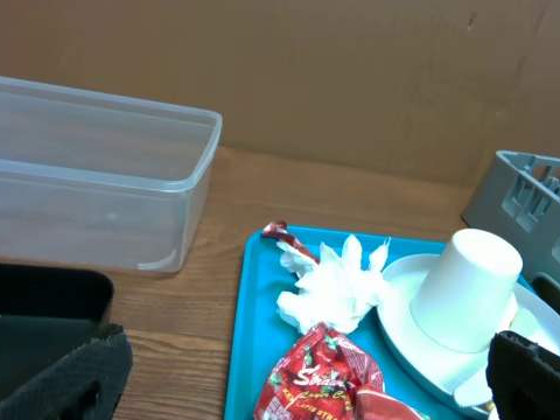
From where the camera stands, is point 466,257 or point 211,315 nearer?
point 466,257

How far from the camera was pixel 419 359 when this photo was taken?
0.287 metres

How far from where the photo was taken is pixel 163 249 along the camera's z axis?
1.082ft

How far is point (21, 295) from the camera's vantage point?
0.282m

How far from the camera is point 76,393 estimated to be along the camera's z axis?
78 millimetres

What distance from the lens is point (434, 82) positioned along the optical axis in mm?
547

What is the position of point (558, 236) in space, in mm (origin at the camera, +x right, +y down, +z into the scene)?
(287, 27, 366)

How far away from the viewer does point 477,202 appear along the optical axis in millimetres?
496

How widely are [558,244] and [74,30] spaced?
65.0 cm

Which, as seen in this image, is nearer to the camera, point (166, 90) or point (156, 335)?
point (156, 335)

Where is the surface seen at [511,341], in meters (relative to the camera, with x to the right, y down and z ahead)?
(0.053, 0.030, 0.083)

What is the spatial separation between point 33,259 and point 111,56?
1.090 ft

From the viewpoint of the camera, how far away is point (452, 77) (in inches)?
21.34

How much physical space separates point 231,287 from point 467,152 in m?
0.466

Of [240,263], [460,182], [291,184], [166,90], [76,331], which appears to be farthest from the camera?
[460,182]

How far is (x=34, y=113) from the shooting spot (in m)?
0.430

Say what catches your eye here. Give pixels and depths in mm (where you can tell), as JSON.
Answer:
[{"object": "clear plastic tub", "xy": [75, 175]}, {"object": "upturned white cup", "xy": [467, 291], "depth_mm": 286}, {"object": "shallow black tray", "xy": [16, 296], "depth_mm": 281}, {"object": "white napkin", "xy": [333, 291], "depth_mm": 298}, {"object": "red wrapper", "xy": [327, 373], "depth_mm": 255}]

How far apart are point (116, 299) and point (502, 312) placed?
0.314 m
